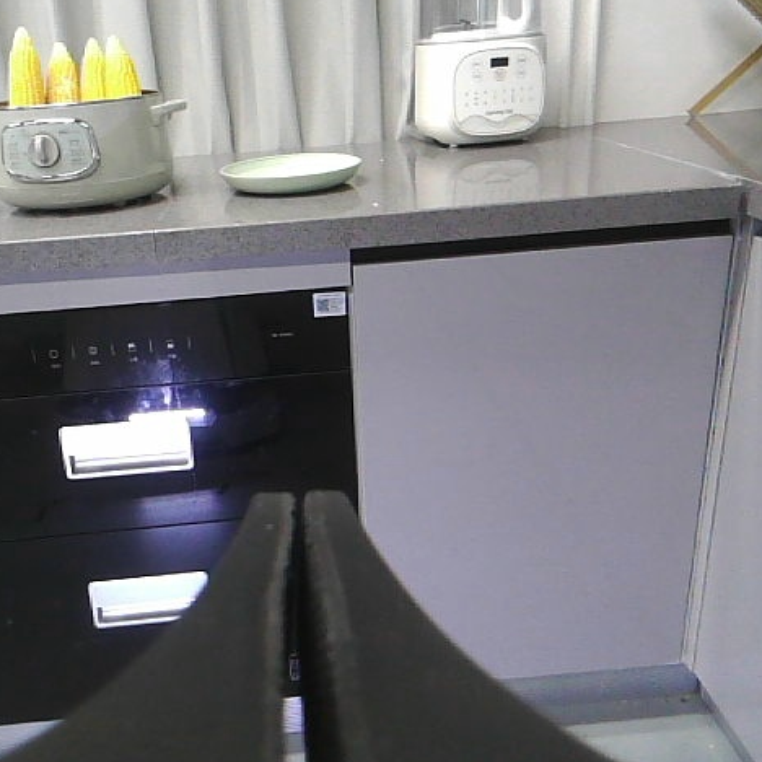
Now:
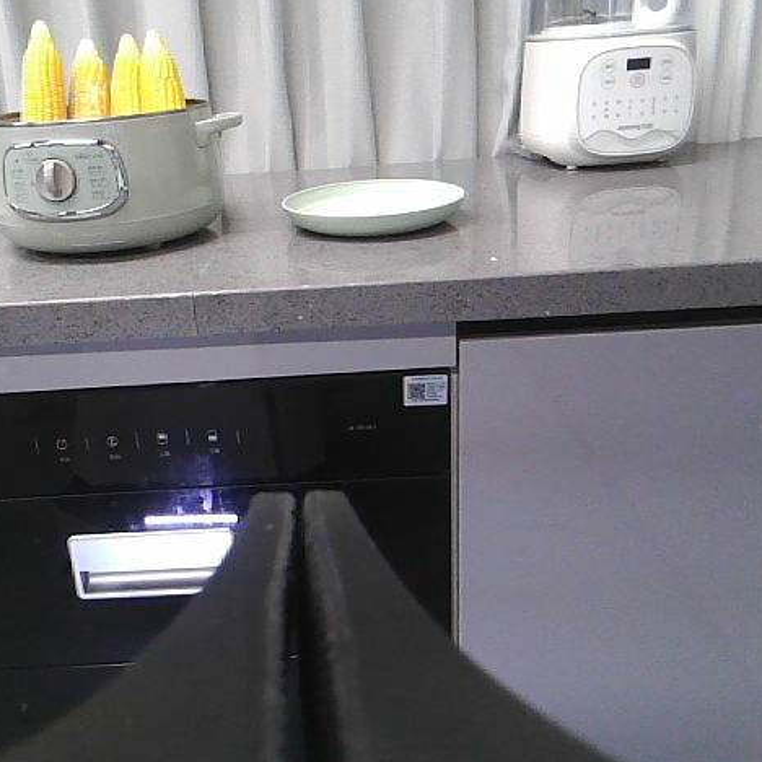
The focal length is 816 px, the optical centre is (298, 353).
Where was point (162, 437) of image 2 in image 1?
[131, 346]
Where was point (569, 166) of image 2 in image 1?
[451, 145]
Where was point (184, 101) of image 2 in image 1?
[140, 91]
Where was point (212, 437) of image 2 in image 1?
[170, 345]
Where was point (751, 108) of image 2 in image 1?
[601, 98]
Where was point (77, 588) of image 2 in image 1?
[66, 470]
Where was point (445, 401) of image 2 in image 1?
[344, 312]
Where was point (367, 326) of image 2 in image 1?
[283, 254]
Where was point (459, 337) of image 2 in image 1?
[353, 263]
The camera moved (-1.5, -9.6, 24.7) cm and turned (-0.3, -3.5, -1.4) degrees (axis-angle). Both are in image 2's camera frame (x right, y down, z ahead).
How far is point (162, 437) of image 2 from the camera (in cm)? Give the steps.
In image 1: (131, 346)
Lens distortion: small
Without the rotation = (131, 346) rotated by (0.3, 3.5, 1.4) degrees = (183, 338)
Shift in y = 338 - 437 = -99 px
Pixels from centre = 338 - 353 = -15 px
Depth = (focal length * move down - pixels from centre * move ahead) / shift = (816 * (-9.6) - (-15) * 24.7) / (-99) = (-7833.6 - (-370.5)) / (-99) = -7463.1 / (-99) = 75.4 cm
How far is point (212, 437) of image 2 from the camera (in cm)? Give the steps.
In image 1: (170, 345)
Lens distortion: small
Without the rotation = (170, 345) rotated by (0.3, 3.5, 1.4) degrees = (221, 338)
Shift in y = 338 - 437 = -99 px
Pixels from centre = 338 - 353 = -15 px
Depth = (focal length * move down - pixels from centre * move ahead) / shift = (816 * (-9.6) - (-15) * 24.7) / (-99) = (-7833.6 - (-370.5)) / (-99) = -7463.1 / (-99) = 75.4 cm
